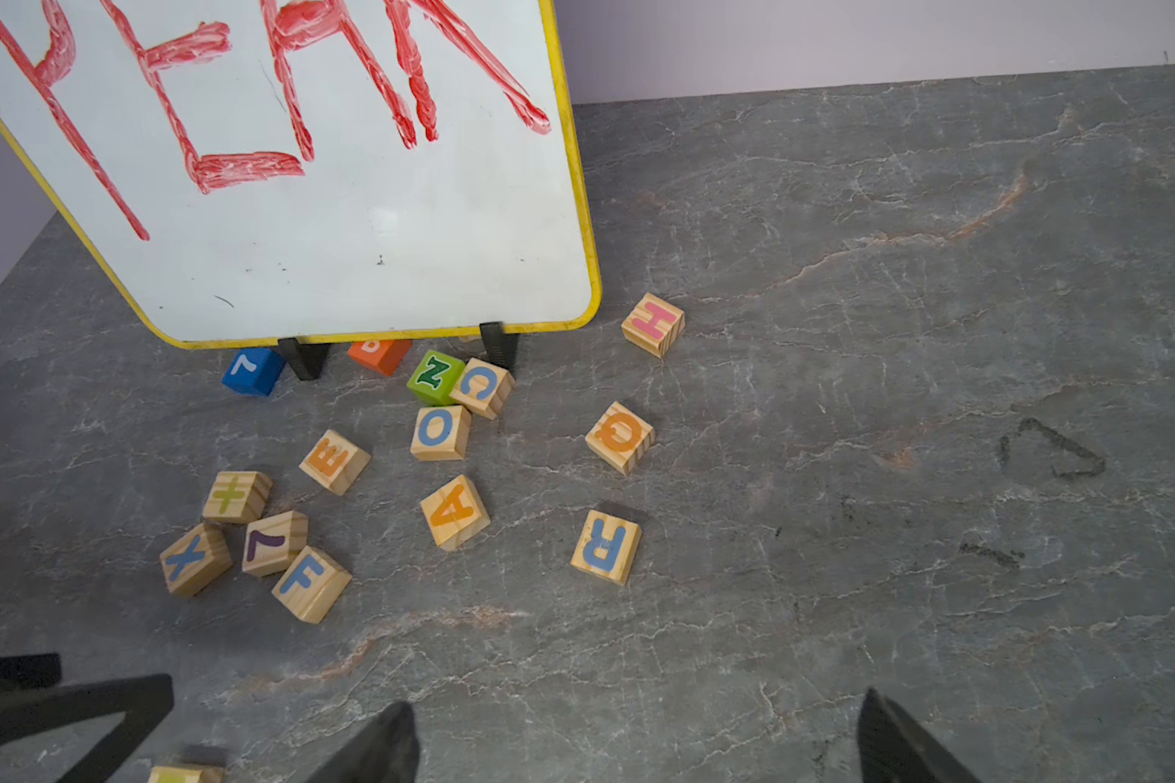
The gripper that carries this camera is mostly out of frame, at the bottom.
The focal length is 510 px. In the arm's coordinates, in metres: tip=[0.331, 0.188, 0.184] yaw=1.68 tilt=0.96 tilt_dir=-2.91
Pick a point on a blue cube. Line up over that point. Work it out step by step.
Blue cube: pixel (254, 369)
Going straight down, the gripper lands at: (699, 731)
Offset right in the image: about -0.302 m
Offset up in the image: about 0.207 m
Image right, in the arm's axes = (cos(yaw), sin(yaw)) = (cos(1.68), sin(1.68)) = (-0.109, 0.994)
Image up, in the arm's axes = (-sin(yaw), cos(yaw)) = (-0.994, -0.109)
Move = offset right * image right + offset up * image up = -0.302 * (-0.109, 0.994) + 0.207 * (-0.994, -0.109) = (-0.173, -0.323) m
Goal = tip + move = (0.331, 0.188) + (-0.173, -0.323) = (0.158, -0.135) m
Distance to move = sqrt((-0.173)^2 + (-0.323)^2) = 0.366 m
Lined up before the move (within 0.02 m)? 0.366 >= 0.02, so no
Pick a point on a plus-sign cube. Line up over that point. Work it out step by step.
Plus-sign cube: pixel (239, 489)
Going straight down, the gripper lands at: (699, 731)
Offset right in the image: about -0.284 m
Offset up in the image: about 0.123 m
Image right, in the arm's axes = (cos(yaw), sin(yaw)) = (cos(1.68), sin(1.68)) = (-0.109, 0.994)
Image up, in the arm's axes = (-sin(yaw), cos(yaw)) = (-0.994, -0.109)
Move = offset right * image right + offset up * image up = -0.284 * (-0.109, 0.994) + 0.123 * (-0.994, -0.109) = (-0.091, -0.296) m
Goal = tip + move = (0.331, 0.188) + (-0.091, -0.296) = (0.240, -0.108) m
Distance to move = sqrt((-0.091)^2 + (-0.296)^2) = 0.310 m
Lined up before the move (within 0.02 m)? 0.310 >= 0.02, so no
